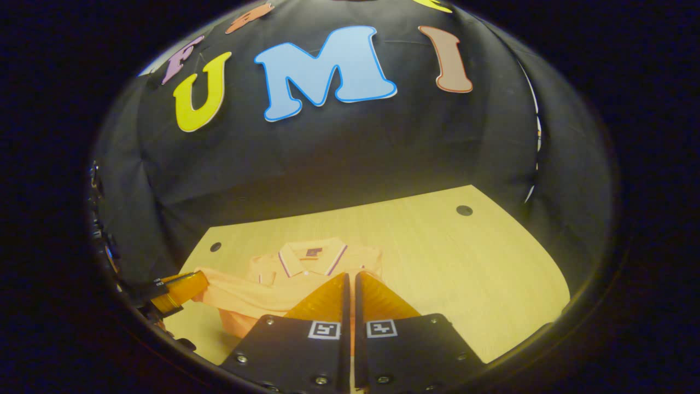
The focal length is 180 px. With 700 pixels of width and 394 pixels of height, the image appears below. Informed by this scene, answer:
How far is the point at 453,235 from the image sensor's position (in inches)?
15.37

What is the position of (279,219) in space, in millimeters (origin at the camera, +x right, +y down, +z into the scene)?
(-252, 70, 587)

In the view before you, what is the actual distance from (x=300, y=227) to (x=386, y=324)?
495mm

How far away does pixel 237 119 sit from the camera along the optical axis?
0.375 metres

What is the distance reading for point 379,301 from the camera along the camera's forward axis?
0.095 metres

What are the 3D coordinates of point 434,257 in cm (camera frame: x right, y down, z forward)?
(19.2, 14.3, 34.6)

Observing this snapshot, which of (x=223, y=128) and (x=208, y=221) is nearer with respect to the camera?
(x=223, y=128)

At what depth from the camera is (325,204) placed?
0.569 metres

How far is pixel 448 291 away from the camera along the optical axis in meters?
0.262

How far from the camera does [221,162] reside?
0.444 meters

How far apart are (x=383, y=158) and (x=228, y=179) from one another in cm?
50.7

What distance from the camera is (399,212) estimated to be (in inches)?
20.54

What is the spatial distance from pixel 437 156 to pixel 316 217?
0.450 m

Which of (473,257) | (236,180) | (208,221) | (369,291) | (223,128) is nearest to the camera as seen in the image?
(369,291)

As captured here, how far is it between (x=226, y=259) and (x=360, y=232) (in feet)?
1.418

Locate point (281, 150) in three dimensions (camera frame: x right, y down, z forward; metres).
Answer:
(-0.192, -0.164, 0.442)

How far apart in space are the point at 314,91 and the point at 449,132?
0.410 metres

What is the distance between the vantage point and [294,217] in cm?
58.3

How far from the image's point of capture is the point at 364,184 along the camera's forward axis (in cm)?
53.4

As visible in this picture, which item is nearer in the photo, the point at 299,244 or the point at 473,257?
the point at 473,257

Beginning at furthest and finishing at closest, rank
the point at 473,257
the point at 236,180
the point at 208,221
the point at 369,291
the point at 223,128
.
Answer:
the point at 208,221, the point at 236,180, the point at 223,128, the point at 473,257, the point at 369,291

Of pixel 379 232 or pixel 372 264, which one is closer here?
pixel 372 264

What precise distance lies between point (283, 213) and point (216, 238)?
0.312m
